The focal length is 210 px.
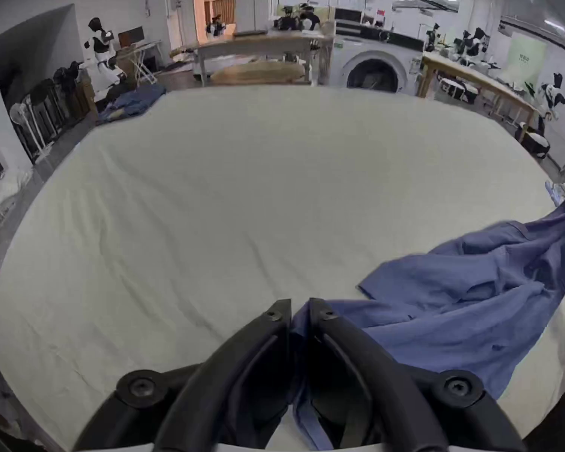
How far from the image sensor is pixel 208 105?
1.967 feet

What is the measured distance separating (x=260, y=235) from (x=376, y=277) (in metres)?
0.167

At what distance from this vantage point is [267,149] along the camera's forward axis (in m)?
0.426

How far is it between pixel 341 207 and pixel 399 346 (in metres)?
0.228

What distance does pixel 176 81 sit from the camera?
2.885 metres

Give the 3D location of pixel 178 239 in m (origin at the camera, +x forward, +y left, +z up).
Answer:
(0.295, 0.154, -0.023)

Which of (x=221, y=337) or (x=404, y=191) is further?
(x=404, y=191)

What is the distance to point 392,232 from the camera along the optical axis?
0.979ft

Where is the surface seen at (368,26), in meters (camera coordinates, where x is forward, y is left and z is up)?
(0.758, -0.462, 1.098)

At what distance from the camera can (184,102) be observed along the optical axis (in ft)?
2.084

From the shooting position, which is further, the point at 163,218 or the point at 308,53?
the point at 308,53

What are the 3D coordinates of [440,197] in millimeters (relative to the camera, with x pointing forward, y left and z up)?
(343, -311, 52)

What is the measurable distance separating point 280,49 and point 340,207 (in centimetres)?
123.5

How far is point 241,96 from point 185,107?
19.8cm

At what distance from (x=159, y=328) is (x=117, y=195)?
29.1 cm

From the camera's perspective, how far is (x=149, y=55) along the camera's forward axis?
3174mm

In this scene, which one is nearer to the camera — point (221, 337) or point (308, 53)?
point (221, 337)

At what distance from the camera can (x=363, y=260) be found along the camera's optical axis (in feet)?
0.896

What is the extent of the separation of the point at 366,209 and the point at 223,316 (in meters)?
0.262

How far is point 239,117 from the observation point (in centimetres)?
52.9

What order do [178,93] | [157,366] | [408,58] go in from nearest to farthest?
[157,366] → [178,93] → [408,58]

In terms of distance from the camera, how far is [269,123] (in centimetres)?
50.2

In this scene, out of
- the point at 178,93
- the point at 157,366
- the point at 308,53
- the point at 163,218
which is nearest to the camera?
the point at 157,366
